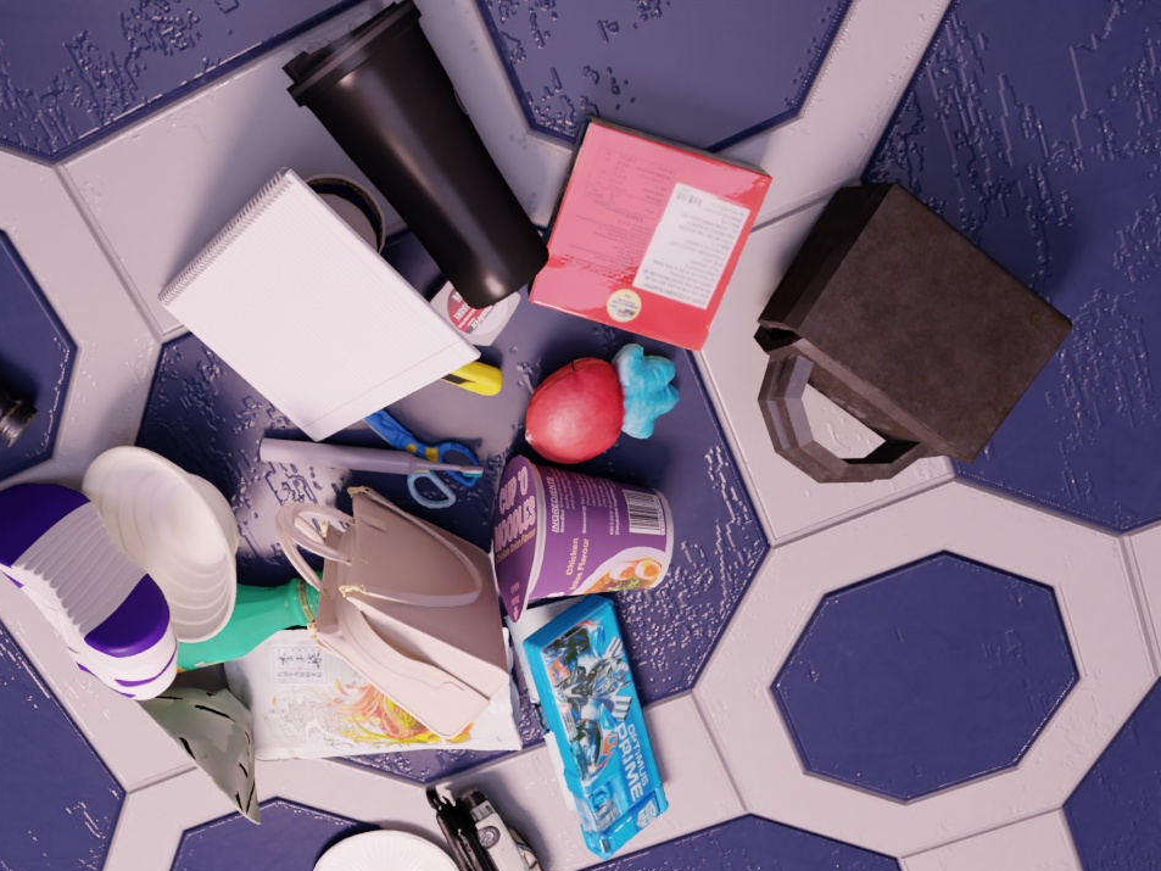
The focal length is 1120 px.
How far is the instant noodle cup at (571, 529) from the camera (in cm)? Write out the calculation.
Edges: (491, 540), (673, 540)
True size ~ 14.9 cm
Size in pixels = 673 - 491 = 182 px
Depth = focal length * true size / size in pixels = 1120 * 14.9 / 182 = 91.7 cm
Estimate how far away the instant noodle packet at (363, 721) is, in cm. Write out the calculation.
Edges: (231, 691), (511, 680)
True size ~ 25.8 cm
Size in pixels = sqrt((511 - 231)**2 + (691 - 680)**2) = 280 px
Depth = focal length * true size / size in pixels = 1120 * 25.8 / 280 = 103.2 cm
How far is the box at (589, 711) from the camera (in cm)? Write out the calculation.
Edges: (563, 610), (629, 841)
True size ~ 22.3 cm
Size in pixels = sqrt((629 - 563)**2 + (841 - 610)**2) = 240 px
Depth = focal length * true size / size in pixels = 1120 * 22.3 / 240 = 104.1 cm
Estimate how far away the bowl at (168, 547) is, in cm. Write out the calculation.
Edges: (110, 449), (225, 626)
True size ~ 17.8 cm
Size in pixels = sqrt((225 - 110)**2 + (626 - 449)**2) = 211 px
Depth = focal length * true size / size in pixels = 1120 * 17.8 / 211 = 94.5 cm
